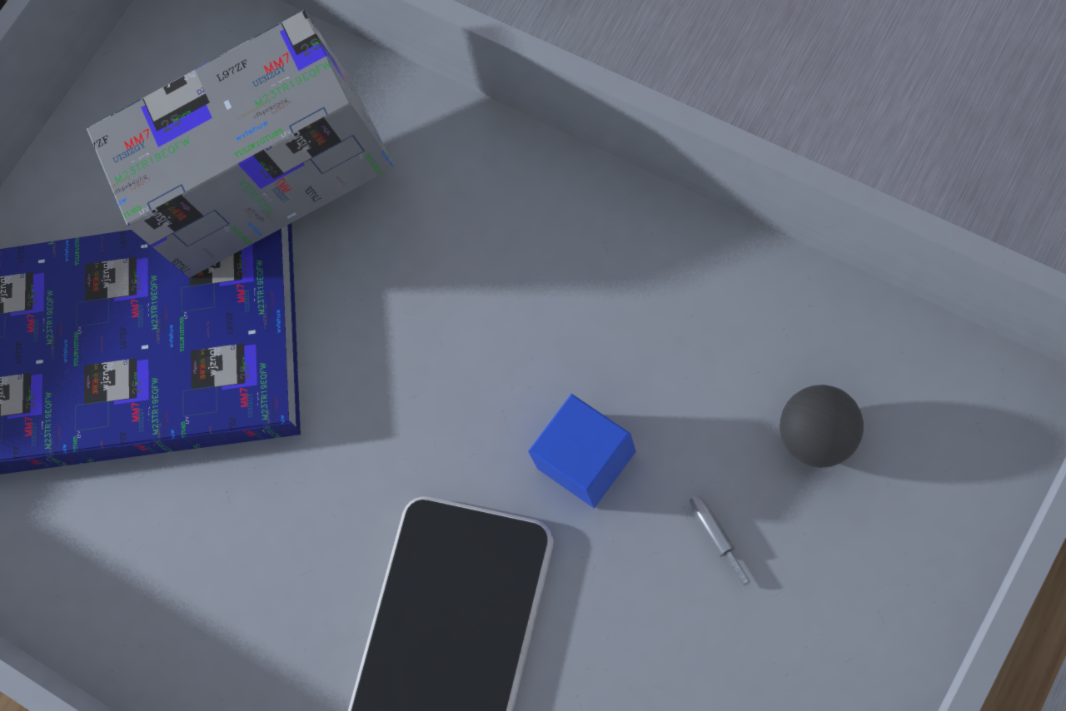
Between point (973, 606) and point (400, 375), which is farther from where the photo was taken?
point (400, 375)

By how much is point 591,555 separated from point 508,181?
210 mm

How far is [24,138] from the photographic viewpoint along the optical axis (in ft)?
2.85

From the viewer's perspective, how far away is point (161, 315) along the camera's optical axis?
31.71 inches

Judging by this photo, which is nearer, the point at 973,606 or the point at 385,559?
the point at 973,606

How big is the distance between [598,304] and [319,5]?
0.24 metres

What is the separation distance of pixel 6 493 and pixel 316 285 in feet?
0.64

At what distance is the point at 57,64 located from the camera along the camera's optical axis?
865 mm

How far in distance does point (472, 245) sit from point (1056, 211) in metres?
0.98

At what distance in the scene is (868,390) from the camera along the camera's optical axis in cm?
76.1

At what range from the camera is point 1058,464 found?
0.74 m

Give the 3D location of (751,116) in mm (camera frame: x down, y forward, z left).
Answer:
(-264, 1693, -241)

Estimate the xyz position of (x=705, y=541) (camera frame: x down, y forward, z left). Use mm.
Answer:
(91, 747, -84)

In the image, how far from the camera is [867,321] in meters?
0.77

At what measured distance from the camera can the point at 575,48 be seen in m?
1.75

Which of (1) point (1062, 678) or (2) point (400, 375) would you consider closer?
(2) point (400, 375)

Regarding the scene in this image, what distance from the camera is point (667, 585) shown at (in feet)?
2.44
